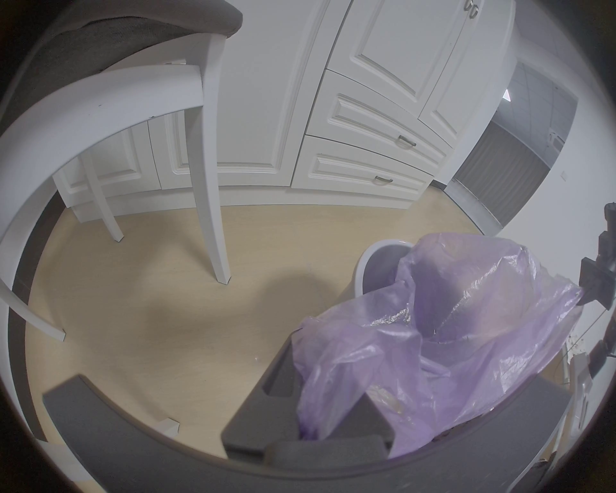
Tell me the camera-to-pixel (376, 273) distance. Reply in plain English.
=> Close to 9.5 inches.
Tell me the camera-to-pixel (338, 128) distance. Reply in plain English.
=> I'd estimate 16.4 inches.
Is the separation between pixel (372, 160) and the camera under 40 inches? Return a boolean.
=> True
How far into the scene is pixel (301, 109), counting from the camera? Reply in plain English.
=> The depth is 13.7 inches.
